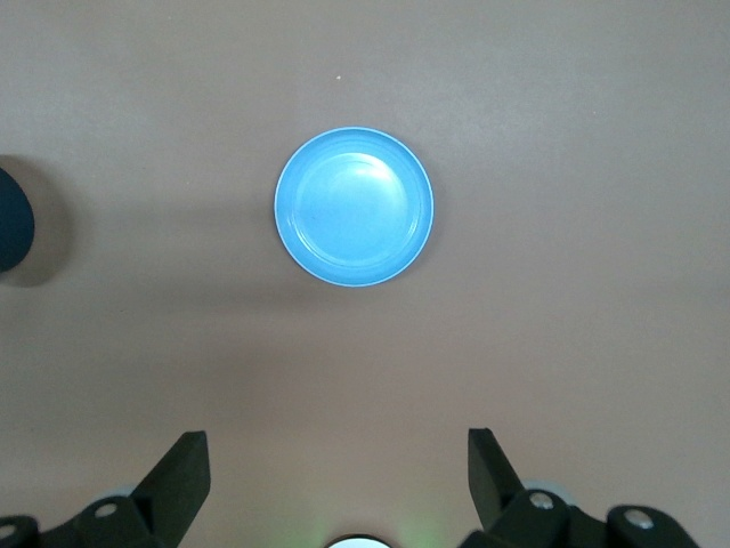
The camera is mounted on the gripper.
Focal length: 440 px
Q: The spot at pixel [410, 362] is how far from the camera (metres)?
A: Roughly 0.623 m
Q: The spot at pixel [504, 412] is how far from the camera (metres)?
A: Roughly 0.640 m
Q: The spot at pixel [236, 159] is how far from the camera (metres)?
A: Roughly 0.555 m
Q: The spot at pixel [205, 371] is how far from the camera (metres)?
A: Roughly 0.634 m
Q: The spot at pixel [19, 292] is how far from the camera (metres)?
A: Roughly 0.610 m
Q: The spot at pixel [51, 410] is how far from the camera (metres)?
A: Roughly 0.656 m
